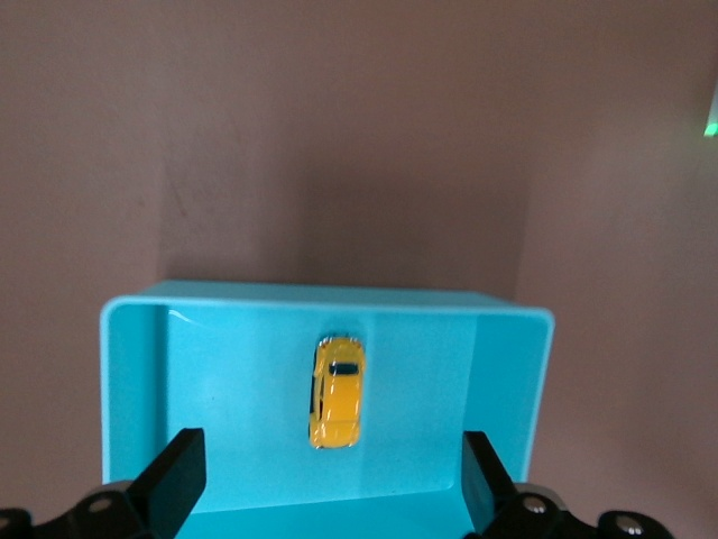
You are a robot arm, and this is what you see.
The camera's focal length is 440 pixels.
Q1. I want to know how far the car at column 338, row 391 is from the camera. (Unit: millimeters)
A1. roughly 369 millimeters

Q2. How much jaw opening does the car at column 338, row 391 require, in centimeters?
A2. roughly 4.5 centimeters

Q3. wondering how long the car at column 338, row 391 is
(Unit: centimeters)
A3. roughly 10.2 centimeters

